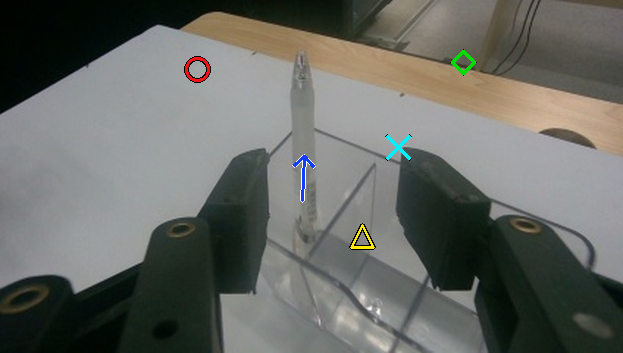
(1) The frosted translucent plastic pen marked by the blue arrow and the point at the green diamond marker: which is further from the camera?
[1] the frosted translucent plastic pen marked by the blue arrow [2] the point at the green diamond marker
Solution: 2
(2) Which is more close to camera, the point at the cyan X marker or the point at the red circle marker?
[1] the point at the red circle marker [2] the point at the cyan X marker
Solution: 2
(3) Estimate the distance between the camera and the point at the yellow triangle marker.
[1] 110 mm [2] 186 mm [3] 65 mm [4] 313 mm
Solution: 2
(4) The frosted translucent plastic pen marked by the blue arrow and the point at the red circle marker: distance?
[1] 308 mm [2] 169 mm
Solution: 1
